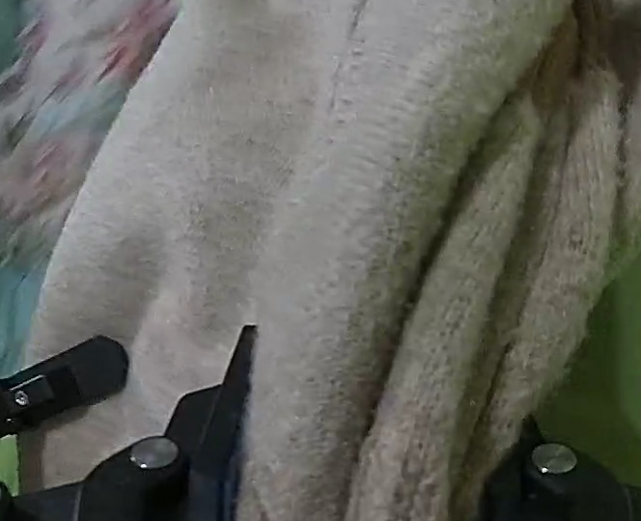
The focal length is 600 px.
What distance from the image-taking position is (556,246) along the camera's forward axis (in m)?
0.092

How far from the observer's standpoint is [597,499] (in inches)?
2.75

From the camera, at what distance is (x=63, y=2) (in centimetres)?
59.7

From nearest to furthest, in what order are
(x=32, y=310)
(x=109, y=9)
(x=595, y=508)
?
1. (x=595, y=508)
2. (x=109, y=9)
3. (x=32, y=310)

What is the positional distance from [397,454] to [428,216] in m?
0.033

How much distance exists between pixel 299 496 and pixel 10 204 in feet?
2.263

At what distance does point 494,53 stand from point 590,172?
28mm

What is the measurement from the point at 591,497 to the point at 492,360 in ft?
0.086

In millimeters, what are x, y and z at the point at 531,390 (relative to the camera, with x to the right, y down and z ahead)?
(32, 21, 86)

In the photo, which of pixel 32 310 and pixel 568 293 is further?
pixel 32 310

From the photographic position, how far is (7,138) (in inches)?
24.62

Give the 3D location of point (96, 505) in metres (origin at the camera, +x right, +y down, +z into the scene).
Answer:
(-0.030, 0.034, 0.072)

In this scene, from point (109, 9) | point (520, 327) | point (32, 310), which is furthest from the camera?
point (32, 310)

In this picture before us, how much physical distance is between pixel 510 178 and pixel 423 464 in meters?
0.044

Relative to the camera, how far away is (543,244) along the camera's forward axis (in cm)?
9.2

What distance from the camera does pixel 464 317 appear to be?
0.082 metres

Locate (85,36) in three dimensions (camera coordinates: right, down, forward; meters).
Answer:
(-0.263, -0.241, 0.587)

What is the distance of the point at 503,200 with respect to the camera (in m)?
0.087

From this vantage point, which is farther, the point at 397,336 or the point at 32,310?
the point at 32,310

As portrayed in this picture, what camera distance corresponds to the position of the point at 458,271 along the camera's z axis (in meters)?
0.084

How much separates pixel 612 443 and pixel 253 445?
94 millimetres

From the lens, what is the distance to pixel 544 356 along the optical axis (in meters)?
0.088

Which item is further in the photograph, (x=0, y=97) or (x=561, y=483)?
(x=0, y=97)
